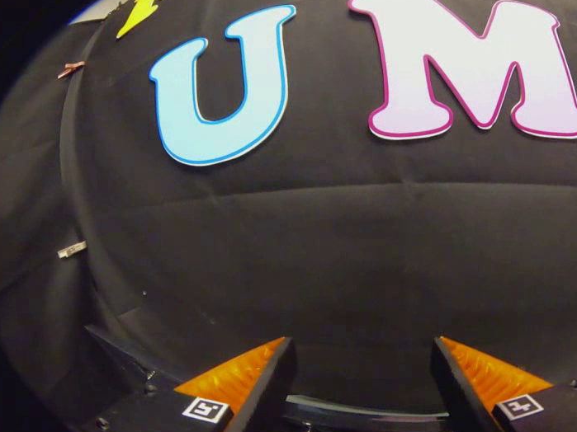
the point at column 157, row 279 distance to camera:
0.659 meters
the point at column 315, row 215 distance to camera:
0.428 meters
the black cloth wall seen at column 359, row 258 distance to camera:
0.420 meters
